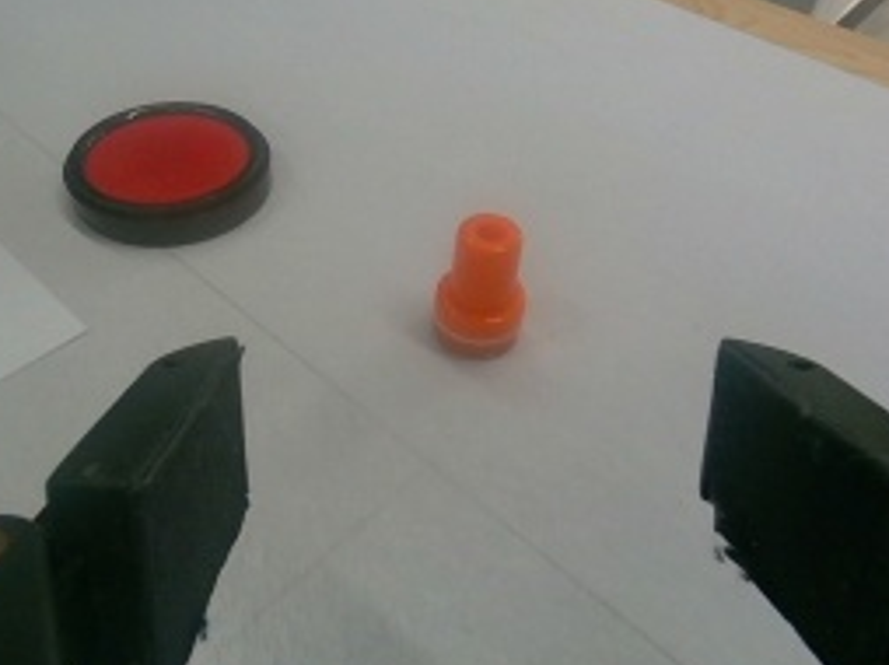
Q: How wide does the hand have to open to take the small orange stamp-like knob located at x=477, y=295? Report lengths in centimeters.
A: My estimate is 2.2 cm.
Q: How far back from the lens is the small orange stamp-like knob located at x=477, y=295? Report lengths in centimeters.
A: Its depth is about 20.7 cm.
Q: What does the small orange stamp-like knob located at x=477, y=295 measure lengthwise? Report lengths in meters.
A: Roughly 0.039 m at its longest.
